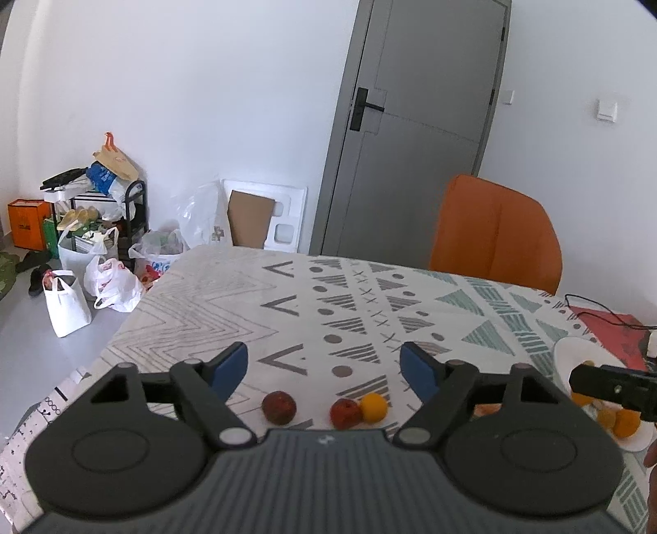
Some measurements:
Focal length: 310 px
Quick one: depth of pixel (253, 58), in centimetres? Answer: 120.7 cm.
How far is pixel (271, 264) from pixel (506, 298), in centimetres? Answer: Approximately 38.9 cm.
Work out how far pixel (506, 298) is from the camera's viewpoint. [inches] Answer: Roughly 18.0 in from the viewpoint.
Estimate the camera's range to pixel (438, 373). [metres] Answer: 0.103 m.
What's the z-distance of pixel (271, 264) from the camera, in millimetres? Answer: About 415 mm from the camera.
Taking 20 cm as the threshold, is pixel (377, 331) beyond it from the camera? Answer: yes
